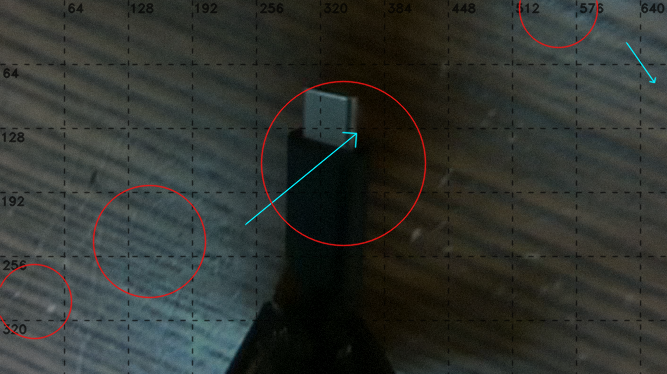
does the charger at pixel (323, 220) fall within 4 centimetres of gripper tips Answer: yes
